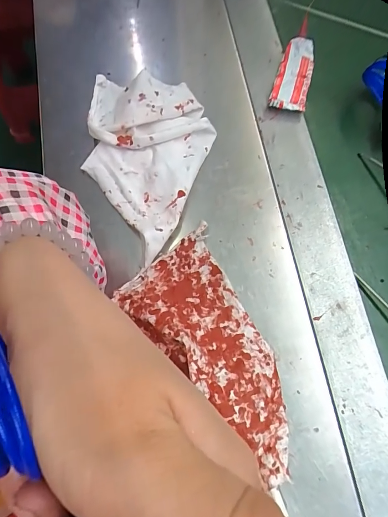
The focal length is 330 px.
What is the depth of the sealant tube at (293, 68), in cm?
35.0
